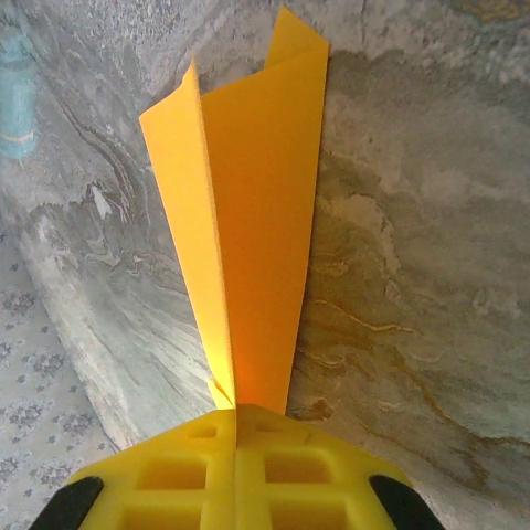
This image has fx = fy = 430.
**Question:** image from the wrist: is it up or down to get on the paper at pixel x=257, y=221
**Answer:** up

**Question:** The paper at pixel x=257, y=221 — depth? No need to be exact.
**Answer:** roughly 99mm

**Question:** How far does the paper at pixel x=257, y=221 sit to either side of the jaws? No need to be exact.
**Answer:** right: 5mm

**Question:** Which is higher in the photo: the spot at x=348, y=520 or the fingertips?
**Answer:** the fingertips

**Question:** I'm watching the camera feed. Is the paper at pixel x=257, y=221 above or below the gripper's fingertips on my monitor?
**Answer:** above

